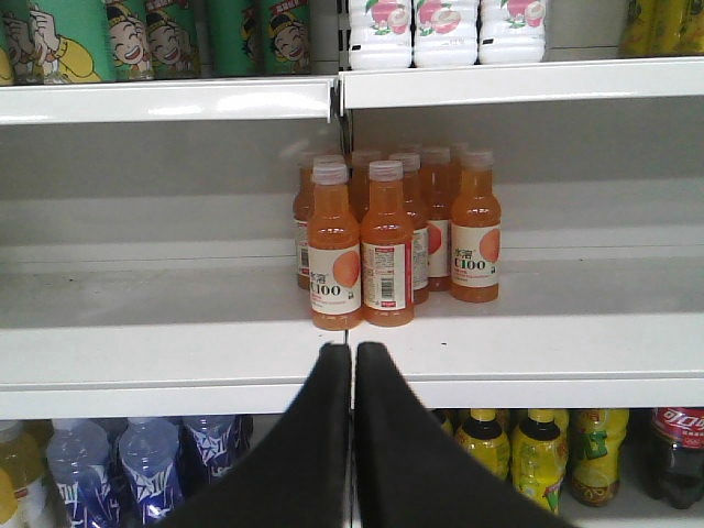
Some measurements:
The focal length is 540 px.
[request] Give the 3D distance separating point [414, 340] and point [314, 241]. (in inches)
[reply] Around 6.5 inches, point to point.
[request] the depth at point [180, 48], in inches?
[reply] Roughly 26.4 inches from the viewpoint.
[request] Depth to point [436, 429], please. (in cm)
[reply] About 8.2 centimetres.
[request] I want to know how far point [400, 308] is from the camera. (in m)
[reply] It's roughly 0.659 metres from the lens.
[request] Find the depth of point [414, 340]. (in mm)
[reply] Maybe 630 millimetres.
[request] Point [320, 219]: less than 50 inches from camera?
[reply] Yes
